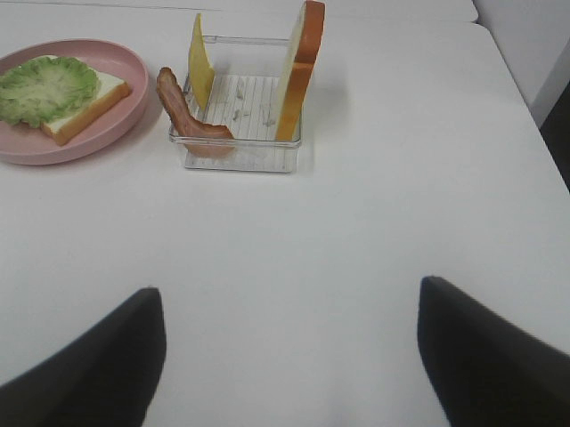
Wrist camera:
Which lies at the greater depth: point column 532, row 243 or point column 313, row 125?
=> point column 313, row 125
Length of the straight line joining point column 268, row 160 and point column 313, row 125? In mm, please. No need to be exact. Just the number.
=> 93
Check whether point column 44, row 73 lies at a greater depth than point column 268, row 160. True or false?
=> true
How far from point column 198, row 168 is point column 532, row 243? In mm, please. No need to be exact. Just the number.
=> 339
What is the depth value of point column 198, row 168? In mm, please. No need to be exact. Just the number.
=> 478
